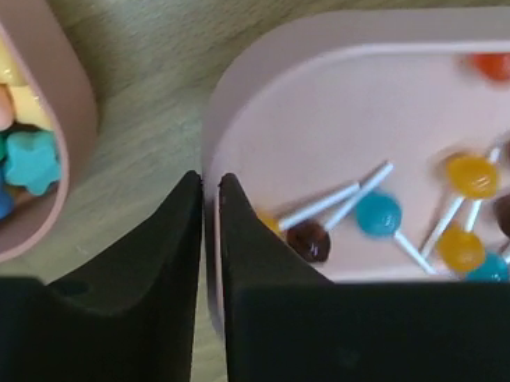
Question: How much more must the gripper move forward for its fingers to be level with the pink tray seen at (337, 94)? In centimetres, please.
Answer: 3 cm

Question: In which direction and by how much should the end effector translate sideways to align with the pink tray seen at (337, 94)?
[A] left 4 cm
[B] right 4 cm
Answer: B

